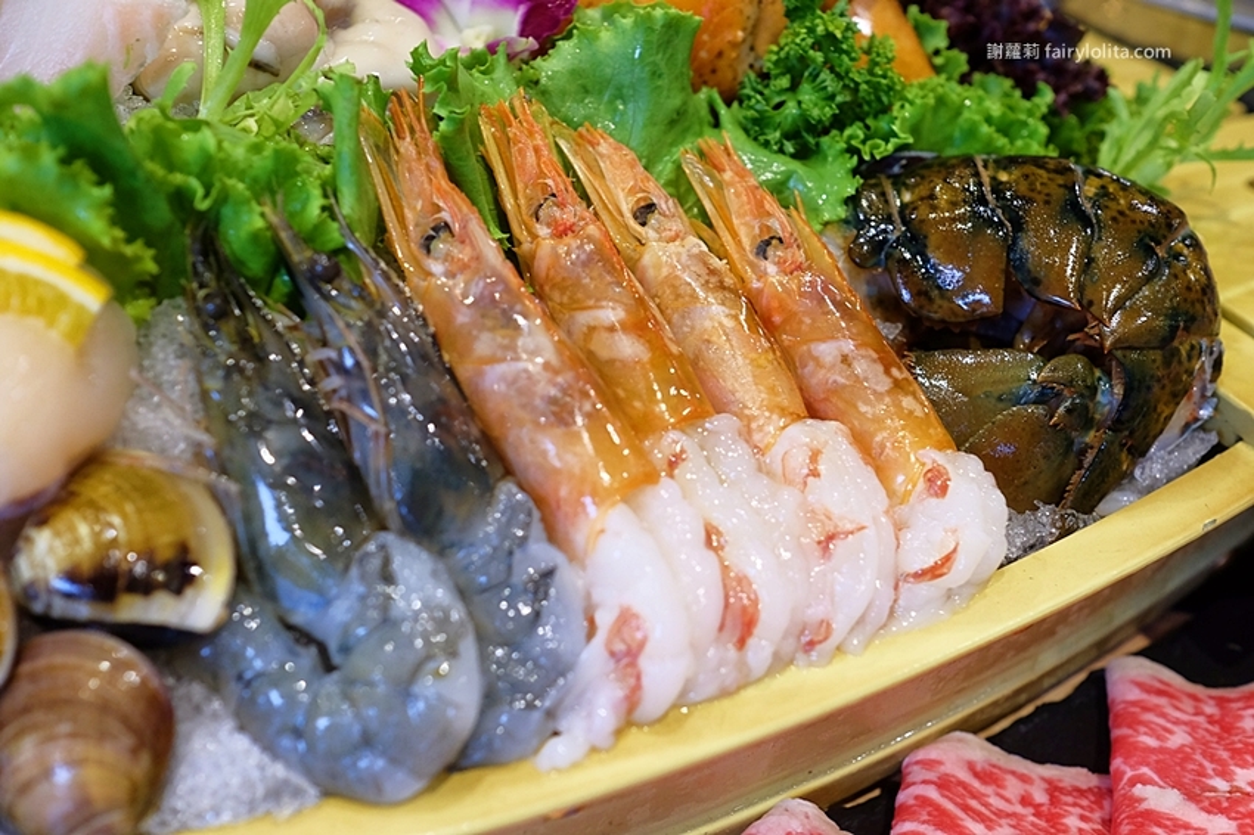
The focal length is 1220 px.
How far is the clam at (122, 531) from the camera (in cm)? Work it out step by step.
Endpoints: (12, 557), (235, 555)
True size ≈ 4.8 cm
Apparent size = sqrt((235 - 12)^2 + (557 - 555)^2) = 223 px
Depth = focal length * true size / apparent size = 1220 * 4.8 / 223 = 26.3 cm
